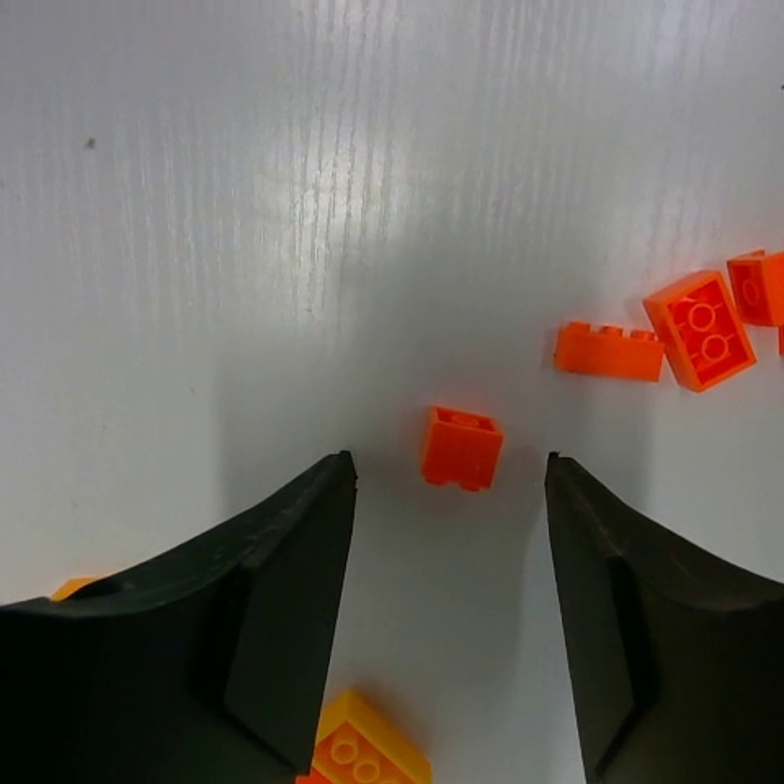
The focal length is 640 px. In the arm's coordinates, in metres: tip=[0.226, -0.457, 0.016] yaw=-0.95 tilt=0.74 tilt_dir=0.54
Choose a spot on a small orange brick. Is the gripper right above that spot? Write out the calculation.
Small orange brick: at (463, 448)
Where the gripper would land: (447, 472)
Offset right in the image: about 0.004 m
Offset up in the image: about 0.007 m
Image right, in the arm's axes = (cos(yaw), sin(yaw)) = (cos(-0.95), sin(-0.95)) = (0.582, -0.813)
Image up, in the arm's axes = (-sin(yaw), cos(yaw)) = (0.813, 0.582)
Move = offset right * image right + offset up * image up = 0.004 * (0.582, -0.813) + 0.007 * (0.813, 0.582) = (0.008, 0.001) m
Target = tip + move = (0.226, -0.457) + (0.008, 0.001) = (0.234, -0.456) m
Length of the move = sqrt(0.008^2 + 0.001^2) = 0.008 m
Lined up (within 0.02 m)? 0.008 < 0.02, so yes
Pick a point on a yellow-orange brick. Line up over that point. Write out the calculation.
Yellow-orange brick: at (365, 743)
Where the gripper would land: (447, 472)
Offset right in the image: about -0.021 m
Offset up in the image: about -0.071 m
Image right, in the arm's axes = (cos(yaw), sin(yaw)) = (cos(-0.95), sin(-0.95)) = (0.582, -0.813)
Image up, in the arm's axes = (-sin(yaw), cos(yaw)) = (0.813, 0.582)
Move = offset right * image right + offset up * image up = -0.021 * (0.582, -0.813) + (-0.071) * (0.813, 0.582) = (-0.070, -0.024) m
Target = tip + move = (0.226, -0.457) + (-0.070, -0.024) = (0.156, -0.481) m
Length of the move = sqrt((-0.070)^2 + (-0.024)^2) = 0.074 m
Already lined up (within 0.02 m)? 0.074 >= 0.02, so no
